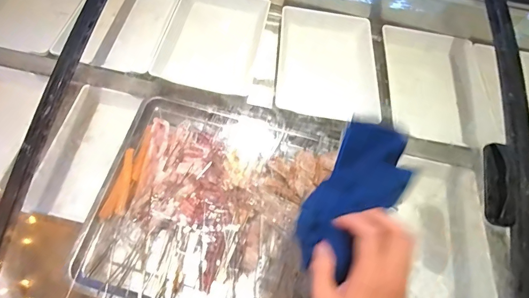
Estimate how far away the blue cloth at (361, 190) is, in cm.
39.8
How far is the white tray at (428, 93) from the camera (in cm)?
76.2
